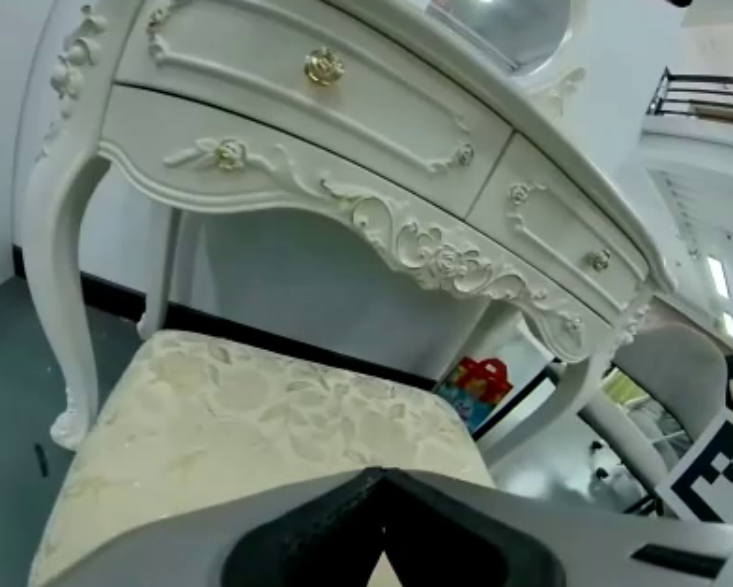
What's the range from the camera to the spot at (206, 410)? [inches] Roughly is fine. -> Approximately 7 inches.
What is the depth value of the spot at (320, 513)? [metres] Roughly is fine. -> Depth: 0.07 metres.
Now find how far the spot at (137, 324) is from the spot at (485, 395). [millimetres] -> About 1017 millimetres.
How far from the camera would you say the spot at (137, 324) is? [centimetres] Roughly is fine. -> 67 centimetres.
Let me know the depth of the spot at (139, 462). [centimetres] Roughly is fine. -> 11 centimetres.
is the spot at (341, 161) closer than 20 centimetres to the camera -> No.
